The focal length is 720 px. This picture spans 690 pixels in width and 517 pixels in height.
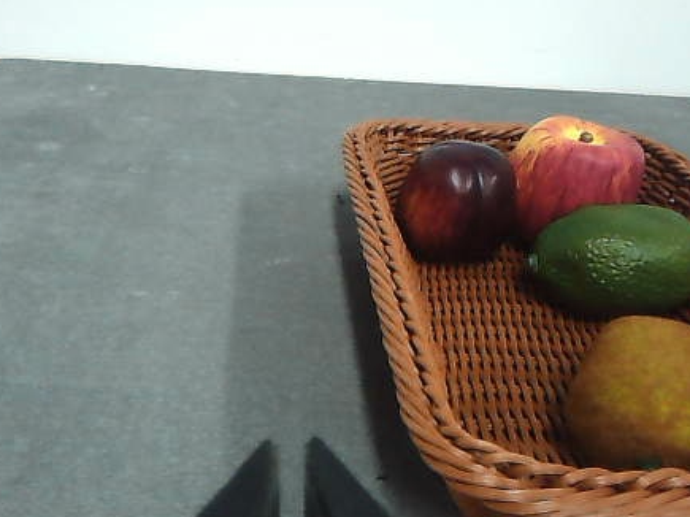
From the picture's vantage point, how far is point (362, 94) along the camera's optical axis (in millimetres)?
680

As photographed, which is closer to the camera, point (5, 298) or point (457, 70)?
point (5, 298)

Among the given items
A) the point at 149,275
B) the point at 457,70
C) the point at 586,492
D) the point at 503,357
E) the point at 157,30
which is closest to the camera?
the point at 586,492

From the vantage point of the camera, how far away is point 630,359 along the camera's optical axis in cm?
27.2

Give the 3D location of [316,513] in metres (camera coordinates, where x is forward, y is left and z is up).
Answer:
(0.100, 0.004, -0.036)

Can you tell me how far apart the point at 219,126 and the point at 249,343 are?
288 millimetres

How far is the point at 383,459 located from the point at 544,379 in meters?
0.086

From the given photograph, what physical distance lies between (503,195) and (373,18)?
0.367 m

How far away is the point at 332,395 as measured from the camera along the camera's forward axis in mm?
309

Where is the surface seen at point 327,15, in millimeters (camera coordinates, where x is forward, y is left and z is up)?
(684, 17, 227)

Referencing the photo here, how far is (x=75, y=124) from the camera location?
1.811 feet

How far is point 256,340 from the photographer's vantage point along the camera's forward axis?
338 mm

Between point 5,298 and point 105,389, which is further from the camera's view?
point 5,298

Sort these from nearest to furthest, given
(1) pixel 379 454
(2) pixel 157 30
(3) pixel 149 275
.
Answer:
(1) pixel 379 454
(3) pixel 149 275
(2) pixel 157 30

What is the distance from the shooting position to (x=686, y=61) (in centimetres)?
75.0

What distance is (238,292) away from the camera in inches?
14.62

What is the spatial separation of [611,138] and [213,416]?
0.255 m

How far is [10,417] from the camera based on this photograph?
27.6 cm

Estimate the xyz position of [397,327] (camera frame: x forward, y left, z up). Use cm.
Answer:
(26.2, -1.9, -2.5)

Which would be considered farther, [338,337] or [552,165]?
[552,165]

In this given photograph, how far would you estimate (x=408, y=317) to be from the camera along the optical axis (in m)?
0.271

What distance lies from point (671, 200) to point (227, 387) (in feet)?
0.874

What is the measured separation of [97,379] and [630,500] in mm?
210
